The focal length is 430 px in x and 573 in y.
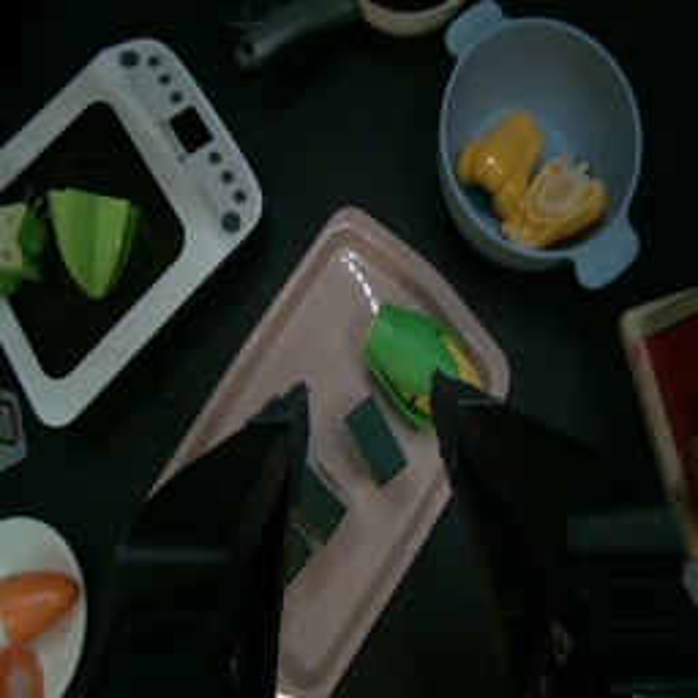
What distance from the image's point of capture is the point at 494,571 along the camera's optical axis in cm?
10.9

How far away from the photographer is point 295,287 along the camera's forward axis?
0.29m

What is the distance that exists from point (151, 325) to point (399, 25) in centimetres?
23.3

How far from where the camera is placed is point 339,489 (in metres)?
0.27

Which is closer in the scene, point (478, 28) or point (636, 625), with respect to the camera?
point (636, 625)

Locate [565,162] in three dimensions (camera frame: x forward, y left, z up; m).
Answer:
(0.283, -0.142, 0.092)

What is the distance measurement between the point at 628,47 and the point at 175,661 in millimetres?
405

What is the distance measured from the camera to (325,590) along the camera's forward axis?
27.1cm

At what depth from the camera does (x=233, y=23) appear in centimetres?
33.6

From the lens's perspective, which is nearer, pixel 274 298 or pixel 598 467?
pixel 598 467

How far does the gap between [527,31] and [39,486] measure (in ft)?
1.30

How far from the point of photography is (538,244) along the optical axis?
0.27m

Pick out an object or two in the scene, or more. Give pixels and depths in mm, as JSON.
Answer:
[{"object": "white tray", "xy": [124, 137], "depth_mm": 292}, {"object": "pink plate", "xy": [317, 612], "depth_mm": 270}]

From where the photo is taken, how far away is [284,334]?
29.8 centimetres

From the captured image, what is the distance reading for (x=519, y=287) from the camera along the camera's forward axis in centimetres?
29.7

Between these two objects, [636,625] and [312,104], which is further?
[312,104]

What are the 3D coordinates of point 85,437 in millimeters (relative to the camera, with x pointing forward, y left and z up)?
(296, 185, -47)

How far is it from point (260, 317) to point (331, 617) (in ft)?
0.51
